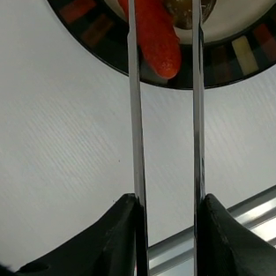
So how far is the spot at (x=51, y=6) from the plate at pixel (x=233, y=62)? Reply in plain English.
Around 5.4 inches.
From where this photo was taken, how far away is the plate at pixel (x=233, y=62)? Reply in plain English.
About 10.0 inches.
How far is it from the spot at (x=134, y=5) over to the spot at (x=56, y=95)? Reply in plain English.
Around 4.2 inches.
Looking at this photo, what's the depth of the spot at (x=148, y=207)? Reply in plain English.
It's 12.8 inches away.
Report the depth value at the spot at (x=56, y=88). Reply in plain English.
It's roughly 11.8 inches from the lens.
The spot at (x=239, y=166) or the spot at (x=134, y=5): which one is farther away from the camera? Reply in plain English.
I think the spot at (x=239, y=166).
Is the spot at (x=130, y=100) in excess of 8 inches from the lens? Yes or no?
yes
